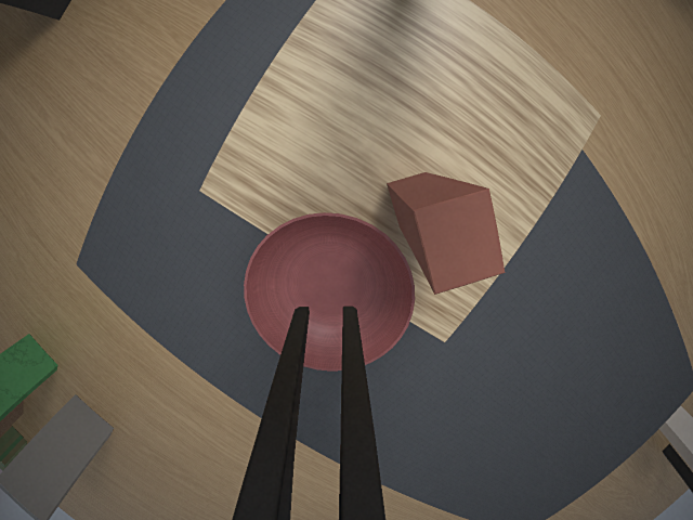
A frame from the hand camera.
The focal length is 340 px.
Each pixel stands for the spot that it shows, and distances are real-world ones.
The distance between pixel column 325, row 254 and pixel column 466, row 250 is 0.222m.
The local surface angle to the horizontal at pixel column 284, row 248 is 43 deg.
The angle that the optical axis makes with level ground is 73 deg.
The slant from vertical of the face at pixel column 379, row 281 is 58 deg.
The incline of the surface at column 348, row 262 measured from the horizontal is 1 deg.
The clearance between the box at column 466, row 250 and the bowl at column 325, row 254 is 0.012m.
